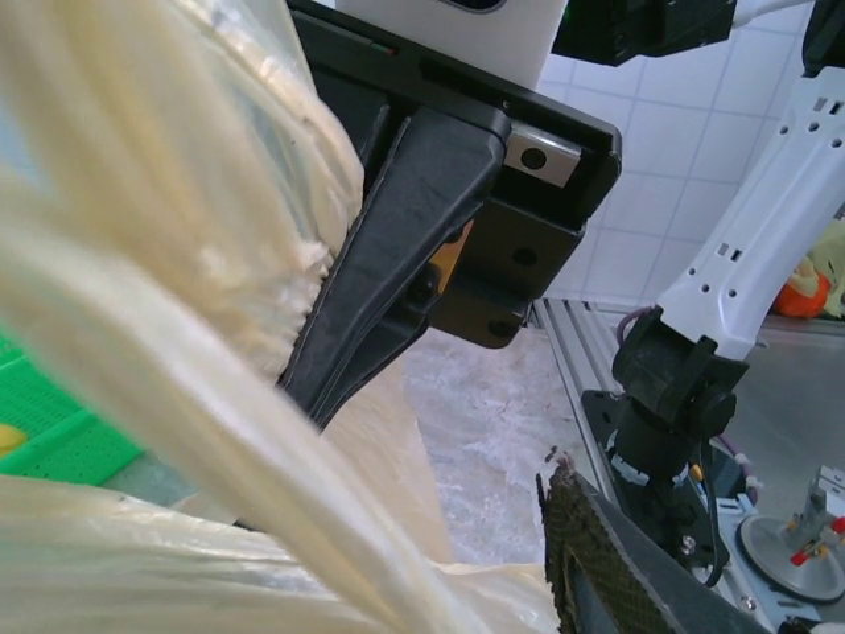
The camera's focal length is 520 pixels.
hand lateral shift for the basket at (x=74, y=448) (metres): left by 0.232
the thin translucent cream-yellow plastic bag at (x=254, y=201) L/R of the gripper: left
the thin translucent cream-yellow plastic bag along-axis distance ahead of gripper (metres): 0.008
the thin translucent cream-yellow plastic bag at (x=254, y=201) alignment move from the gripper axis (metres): left by 0.027; up by 0.053
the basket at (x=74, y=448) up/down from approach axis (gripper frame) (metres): down by 0.159
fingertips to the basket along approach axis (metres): 0.192
